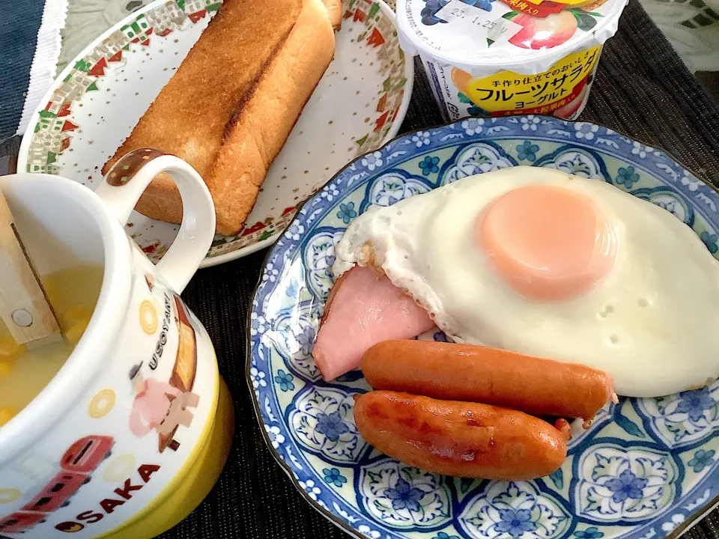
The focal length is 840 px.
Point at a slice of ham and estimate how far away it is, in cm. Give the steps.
Position in the image: (363, 320)
Edges: (314, 355), (402, 291)
Size in pixels = sqrt((402 - 314)^2 + (355 - 291)^2) = 109 px
Real size ≈ 3.5 cm
Depth = focal length * real size / size in pixels = 840 * 3.5 / 109 = 27.0 cm
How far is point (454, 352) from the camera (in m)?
0.248
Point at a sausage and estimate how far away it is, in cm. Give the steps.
Position in the image: (487, 376)
Edges: (362, 358), (616, 397)
Size in pixels = sqrt((616 - 362)^2 + (397 - 358)^2) = 257 px
Real size ≈ 7.4 cm
Depth = focal length * real size / size in pixels = 840 * 7.4 / 257 = 24.2 cm
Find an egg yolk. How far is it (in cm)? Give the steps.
Position in the image: (547, 242)
Edges: (476, 222), (614, 260)
Size in pixels = sqrt((614 - 476)^2 + (260 - 222)^2) = 143 px
Real size ≈ 4.5 cm
Depth = focal length * real size / size in pixels = 840 * 4.5 / 143 = 26.4 cm
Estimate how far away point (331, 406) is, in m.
0.261
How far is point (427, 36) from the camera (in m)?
0.279
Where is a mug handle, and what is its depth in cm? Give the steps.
Position in the image: (192, 208)
Edges: (126, 154), (201, 260)
Size in pixels = sqrt((201 - 126)^2 + (260 - 154)^2) = 130 px
Real size ≈ 3.8 cm
Depth = focal length * real size / size in pixels = 840 * 3.8 / 130 = 24.6 cm
